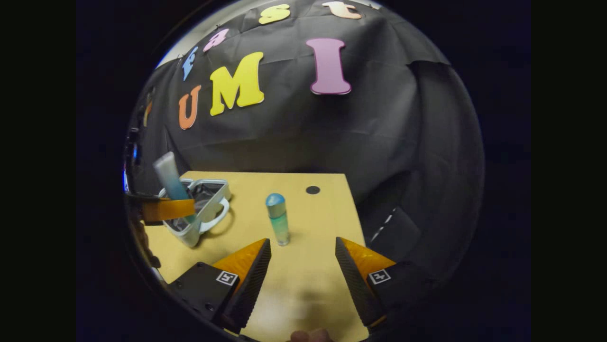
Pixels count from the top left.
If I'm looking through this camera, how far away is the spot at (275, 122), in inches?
Maybe 24.7 inches.
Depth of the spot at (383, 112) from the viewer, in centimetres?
53.3 centimetres from the camera.
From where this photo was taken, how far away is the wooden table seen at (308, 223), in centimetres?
About 44.1 centimetres.
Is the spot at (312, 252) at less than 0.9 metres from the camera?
Yes.
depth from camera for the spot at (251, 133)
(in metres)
Close to 0.672 metres.
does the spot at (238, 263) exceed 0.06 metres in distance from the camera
Yes.
